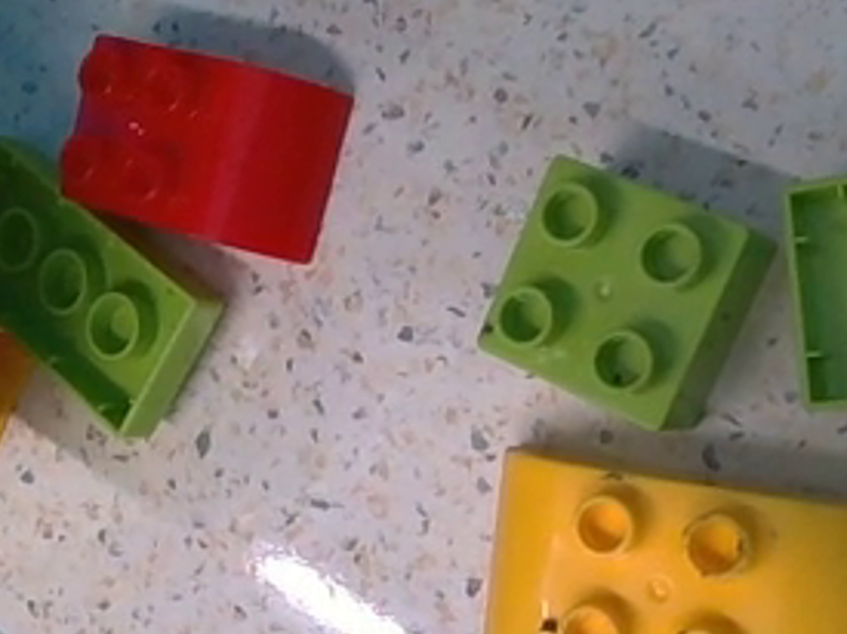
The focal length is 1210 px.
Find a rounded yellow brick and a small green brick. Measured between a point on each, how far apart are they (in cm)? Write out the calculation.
Rounded yellow brick: at (706, 583), depth: about 16.6 cm
Small green brick: at (623, 284), depth: about 17.2 cm
Offset across the image: about 4.3 cm
Depth offset = 17.2 - 16.6 = 0.6 cm
Straight-line distance = sqrt(offset across the image^2 + depth offset^2) = sqrt(4.3^2 + 0.6^2) = 4.3 cm
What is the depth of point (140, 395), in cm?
22.5
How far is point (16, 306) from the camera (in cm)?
24.6
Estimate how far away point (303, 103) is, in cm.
21.3
